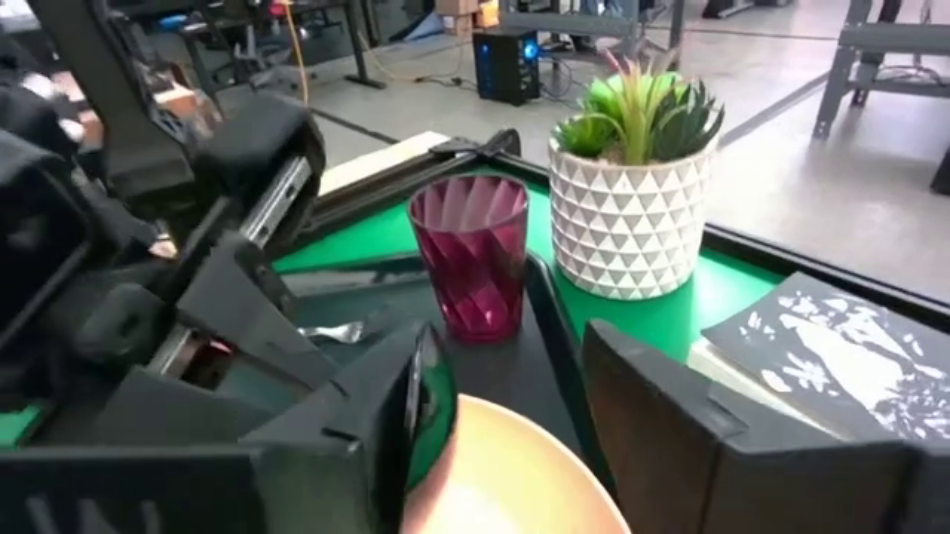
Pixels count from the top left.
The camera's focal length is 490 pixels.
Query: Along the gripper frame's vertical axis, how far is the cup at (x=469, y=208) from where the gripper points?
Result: 0.040 m down.
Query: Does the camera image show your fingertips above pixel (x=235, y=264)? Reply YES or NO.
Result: NO.
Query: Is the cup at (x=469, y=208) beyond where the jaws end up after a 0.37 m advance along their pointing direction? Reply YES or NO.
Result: NO.
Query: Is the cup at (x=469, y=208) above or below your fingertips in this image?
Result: Above.
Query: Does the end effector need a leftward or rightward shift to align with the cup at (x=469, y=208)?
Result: left
